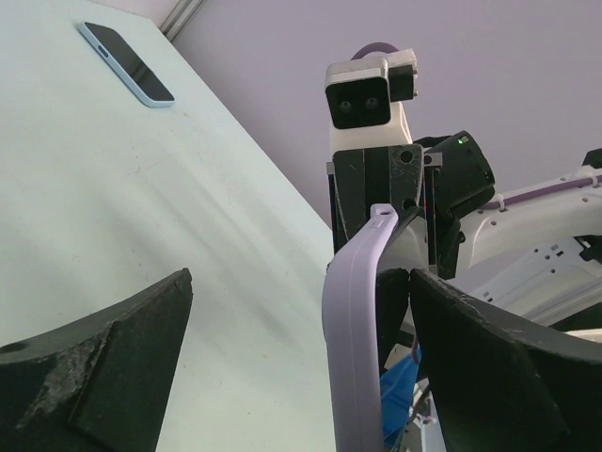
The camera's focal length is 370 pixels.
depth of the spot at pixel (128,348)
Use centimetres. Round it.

9 cm

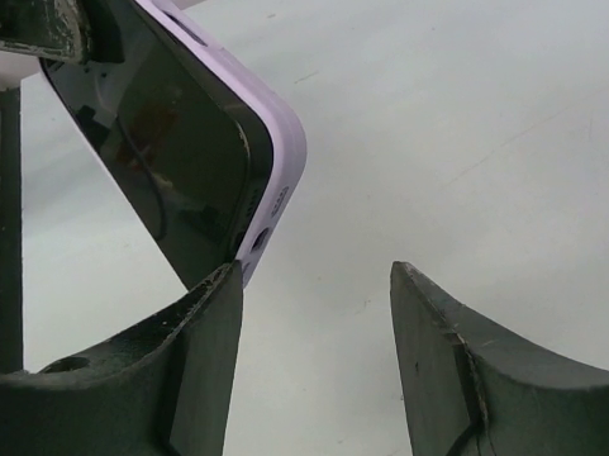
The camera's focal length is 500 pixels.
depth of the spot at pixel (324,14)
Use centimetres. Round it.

57 cm

